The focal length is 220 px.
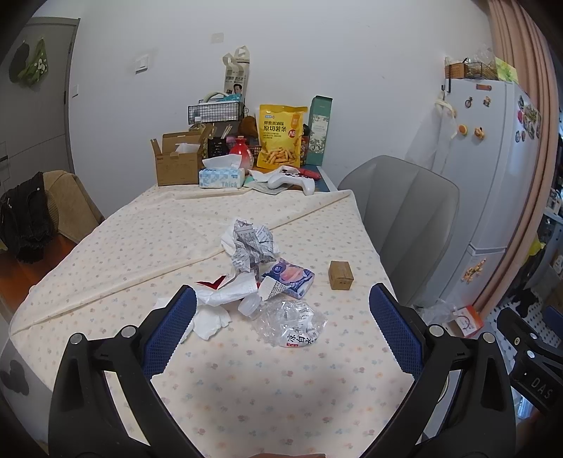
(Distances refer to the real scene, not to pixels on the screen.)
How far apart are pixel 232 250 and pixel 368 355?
284 millimetres

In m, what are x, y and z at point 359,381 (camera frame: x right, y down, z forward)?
(0.094, 0.187, 0.198)

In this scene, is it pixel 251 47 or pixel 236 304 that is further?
pixel 251 47

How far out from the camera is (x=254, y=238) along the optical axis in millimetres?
279

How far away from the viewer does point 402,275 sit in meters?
0.604

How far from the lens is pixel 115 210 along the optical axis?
1.263 metres

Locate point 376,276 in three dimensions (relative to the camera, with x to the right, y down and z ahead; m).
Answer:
(0.176, 0.094, 0.368)

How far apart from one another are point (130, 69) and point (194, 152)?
946 millimetres

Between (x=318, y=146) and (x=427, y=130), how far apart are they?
0.691m

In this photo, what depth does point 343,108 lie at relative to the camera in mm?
975

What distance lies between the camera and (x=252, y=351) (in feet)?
0.768

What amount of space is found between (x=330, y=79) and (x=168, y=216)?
38.80 inches

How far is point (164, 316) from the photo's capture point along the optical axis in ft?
0.249

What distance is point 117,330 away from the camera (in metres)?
0.215

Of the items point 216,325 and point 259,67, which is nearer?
point 216,325

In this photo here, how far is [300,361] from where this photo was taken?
0.740ft

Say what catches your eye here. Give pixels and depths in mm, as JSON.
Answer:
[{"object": "blue wrapper", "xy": [290, 277], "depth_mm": 326}, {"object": "small brown box", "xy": [340, 274], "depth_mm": 331}, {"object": "squashed plastic bottle", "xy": [288, 322], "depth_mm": 252}, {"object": "tabletop", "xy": [123, 247], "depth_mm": 376}]

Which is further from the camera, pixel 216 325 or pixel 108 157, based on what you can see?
pixel 108 157
